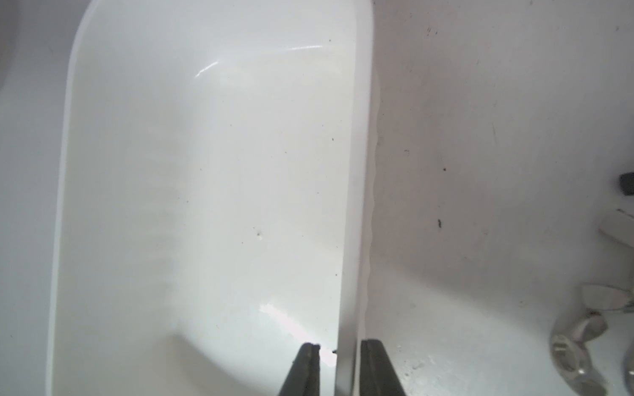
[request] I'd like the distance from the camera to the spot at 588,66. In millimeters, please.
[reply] ~120 mm
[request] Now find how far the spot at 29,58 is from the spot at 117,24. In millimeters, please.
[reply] ~226 mm
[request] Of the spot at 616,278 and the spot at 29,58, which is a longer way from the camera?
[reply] The spot at 29,58
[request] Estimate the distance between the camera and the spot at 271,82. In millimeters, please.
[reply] ~164 mm
